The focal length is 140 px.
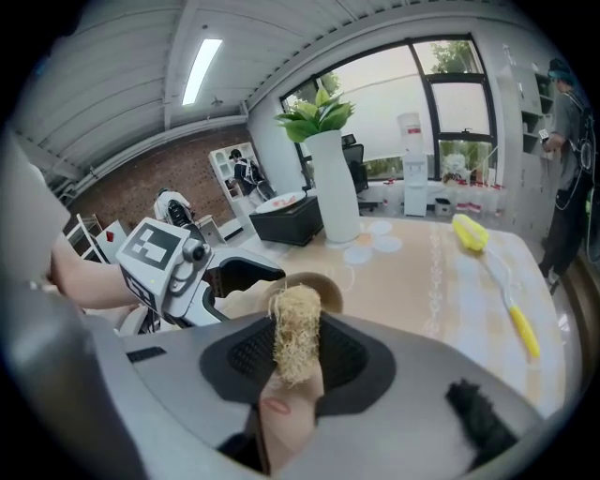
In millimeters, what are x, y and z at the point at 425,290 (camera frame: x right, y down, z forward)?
(187, 74, 169)

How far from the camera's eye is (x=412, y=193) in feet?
5.140

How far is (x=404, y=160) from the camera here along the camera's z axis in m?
1.406

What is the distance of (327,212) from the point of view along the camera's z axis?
305 mm

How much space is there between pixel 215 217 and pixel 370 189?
3146mm

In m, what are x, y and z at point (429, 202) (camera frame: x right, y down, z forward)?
(1.832, -0.571, 1.589)

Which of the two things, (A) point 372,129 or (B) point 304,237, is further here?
(A) point 372,129

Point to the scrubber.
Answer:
(294,331)

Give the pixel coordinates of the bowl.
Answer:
[314, 291]

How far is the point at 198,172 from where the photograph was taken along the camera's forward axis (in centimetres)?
247.0

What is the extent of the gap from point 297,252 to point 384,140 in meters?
2.590

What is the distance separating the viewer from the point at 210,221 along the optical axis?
2516 mm

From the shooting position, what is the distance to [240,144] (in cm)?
278.5

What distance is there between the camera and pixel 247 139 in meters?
3.068

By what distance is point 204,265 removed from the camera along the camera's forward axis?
0.160 metres

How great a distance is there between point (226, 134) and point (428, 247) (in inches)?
161.93

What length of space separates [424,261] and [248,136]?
4309 mm

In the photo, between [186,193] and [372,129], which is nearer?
[372,129]
